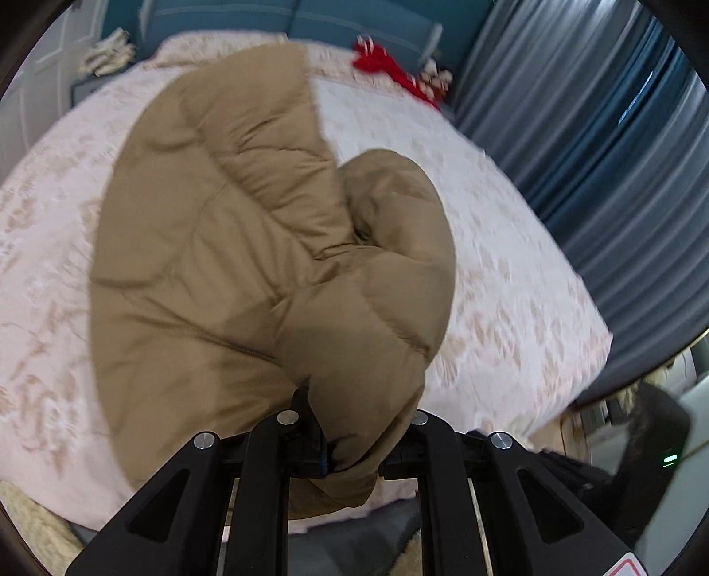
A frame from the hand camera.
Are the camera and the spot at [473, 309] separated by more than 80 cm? no
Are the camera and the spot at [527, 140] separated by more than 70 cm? yes
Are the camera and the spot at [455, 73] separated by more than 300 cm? no
